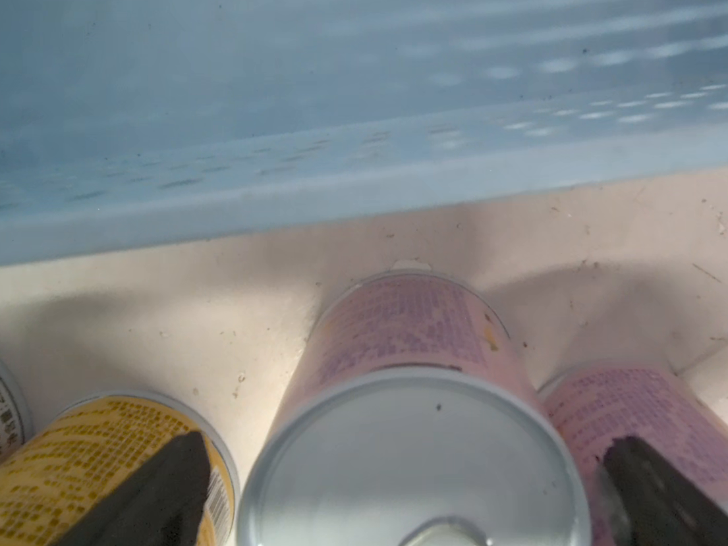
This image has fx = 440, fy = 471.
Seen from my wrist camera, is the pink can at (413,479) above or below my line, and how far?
down by 0.1 cm

